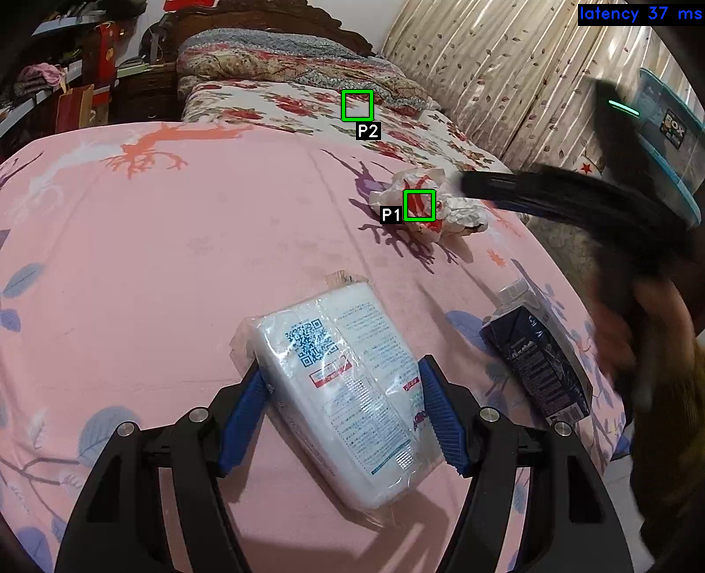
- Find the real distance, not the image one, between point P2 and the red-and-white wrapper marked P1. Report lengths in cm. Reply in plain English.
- Just about 109.6 centimeters.
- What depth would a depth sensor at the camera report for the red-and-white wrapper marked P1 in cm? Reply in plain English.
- Depth: 21.9 centimeters.
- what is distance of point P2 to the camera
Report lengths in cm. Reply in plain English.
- That's 99.1 centimeters.
